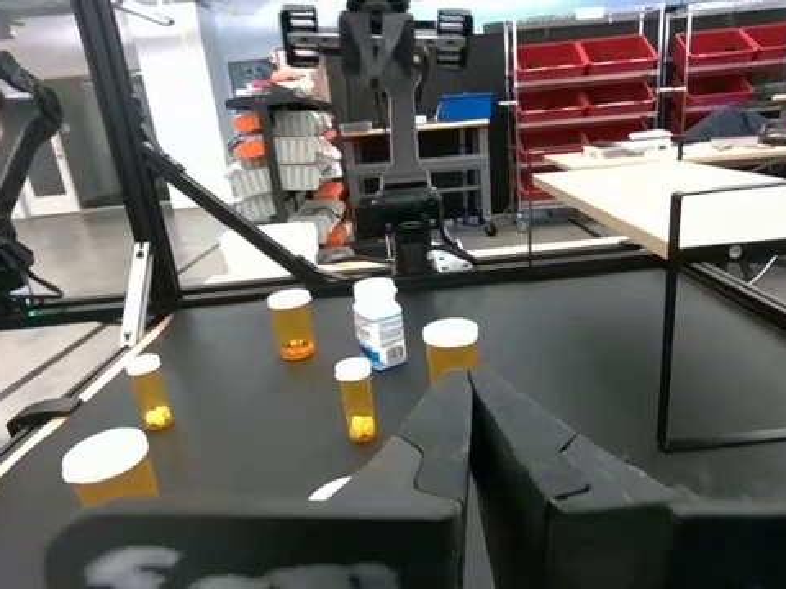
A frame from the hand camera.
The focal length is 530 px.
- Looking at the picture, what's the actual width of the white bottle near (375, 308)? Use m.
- 0.045 meters
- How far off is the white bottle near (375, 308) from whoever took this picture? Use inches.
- 20.2 inches
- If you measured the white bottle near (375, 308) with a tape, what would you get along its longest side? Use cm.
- 9.0 centimeters
